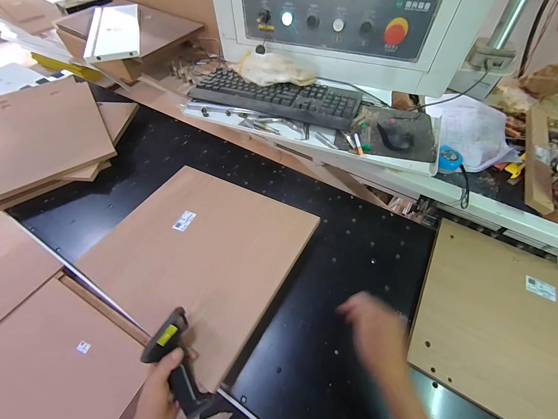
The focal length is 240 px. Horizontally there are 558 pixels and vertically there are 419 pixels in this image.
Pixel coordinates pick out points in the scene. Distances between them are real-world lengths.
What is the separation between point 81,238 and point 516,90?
4.873ft

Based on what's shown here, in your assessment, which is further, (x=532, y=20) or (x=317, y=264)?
(x=532, y=20)

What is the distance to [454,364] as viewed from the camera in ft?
1.639

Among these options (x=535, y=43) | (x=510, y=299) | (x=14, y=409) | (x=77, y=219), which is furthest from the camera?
(x=535, y=43)

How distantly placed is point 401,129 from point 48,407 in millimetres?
2503

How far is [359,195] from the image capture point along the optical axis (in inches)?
47.66

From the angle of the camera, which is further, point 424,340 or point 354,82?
point 354,82

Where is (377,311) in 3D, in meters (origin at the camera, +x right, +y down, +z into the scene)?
(0.169, 0.175, 0.409)

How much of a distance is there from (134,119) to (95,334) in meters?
1.537

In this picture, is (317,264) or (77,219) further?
(77,219)

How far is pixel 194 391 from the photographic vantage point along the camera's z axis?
0.397 m

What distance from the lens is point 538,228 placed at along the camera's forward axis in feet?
1.794

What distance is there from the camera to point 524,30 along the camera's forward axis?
5.352 feet

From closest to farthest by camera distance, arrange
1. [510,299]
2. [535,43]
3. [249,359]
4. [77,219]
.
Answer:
[249,359], [510,299], [77,219], [535,43]

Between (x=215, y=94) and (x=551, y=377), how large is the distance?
0.997 m

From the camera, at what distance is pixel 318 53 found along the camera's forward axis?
63.3cm

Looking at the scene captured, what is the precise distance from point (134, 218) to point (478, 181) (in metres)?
0.931

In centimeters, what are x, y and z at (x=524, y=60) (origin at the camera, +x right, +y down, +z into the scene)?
(176.7, -107.1, 172.5)

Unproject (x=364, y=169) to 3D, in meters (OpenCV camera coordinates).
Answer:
(0.368, -0.174, 1.033)

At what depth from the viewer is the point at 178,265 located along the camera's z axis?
1.923 feet

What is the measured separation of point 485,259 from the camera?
0.619 m

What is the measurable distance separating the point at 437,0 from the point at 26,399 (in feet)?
8.857

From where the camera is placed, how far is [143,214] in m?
0.698
